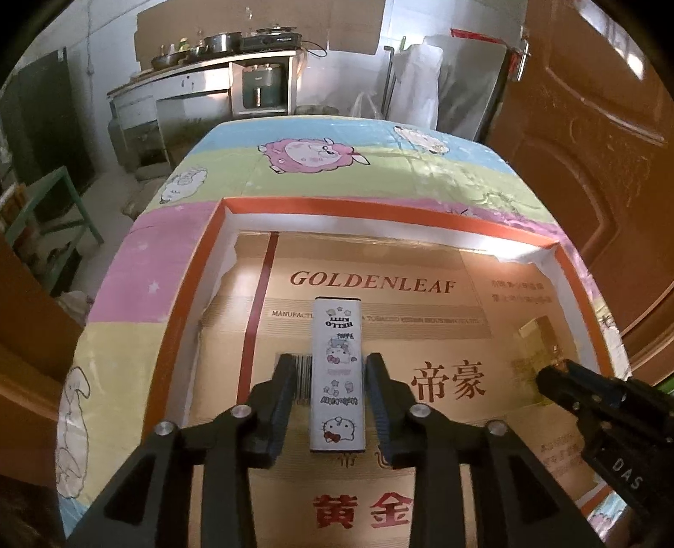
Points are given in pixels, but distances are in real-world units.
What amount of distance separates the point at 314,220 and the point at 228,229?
0.207 feet

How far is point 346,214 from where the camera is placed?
180mm

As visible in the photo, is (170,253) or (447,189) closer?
(170,253)

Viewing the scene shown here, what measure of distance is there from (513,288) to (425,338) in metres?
0.101

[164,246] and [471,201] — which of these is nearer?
[164,246]

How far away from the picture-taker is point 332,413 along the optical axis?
0.341 ft

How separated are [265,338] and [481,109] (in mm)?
1281

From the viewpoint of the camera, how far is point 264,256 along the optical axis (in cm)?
17.7

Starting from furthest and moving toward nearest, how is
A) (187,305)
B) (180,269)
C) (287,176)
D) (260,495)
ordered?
(287,176) > (180,269) > (187,305) > (260,495)

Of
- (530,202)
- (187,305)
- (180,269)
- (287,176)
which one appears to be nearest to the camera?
(187,305)

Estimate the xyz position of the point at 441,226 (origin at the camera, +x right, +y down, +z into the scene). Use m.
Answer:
(0.078, -0.037, 0.185)

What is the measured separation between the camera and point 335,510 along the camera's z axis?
8.4cm

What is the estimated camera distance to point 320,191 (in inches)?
9.41

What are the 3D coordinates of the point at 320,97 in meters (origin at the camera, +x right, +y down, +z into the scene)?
(-0.113, -1.260, 1.557)

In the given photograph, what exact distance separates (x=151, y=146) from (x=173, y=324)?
188.1cm

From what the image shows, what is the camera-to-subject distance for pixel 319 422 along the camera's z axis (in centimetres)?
10.1

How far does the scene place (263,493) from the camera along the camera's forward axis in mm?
86

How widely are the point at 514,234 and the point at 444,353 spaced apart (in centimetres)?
12.8

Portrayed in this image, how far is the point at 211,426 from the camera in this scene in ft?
0.218

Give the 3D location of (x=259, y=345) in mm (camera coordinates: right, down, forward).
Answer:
(-41, 38, 132)

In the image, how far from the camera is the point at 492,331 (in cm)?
15.1

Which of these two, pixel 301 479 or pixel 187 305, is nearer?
pixel 301 479

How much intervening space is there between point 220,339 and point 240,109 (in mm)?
1584
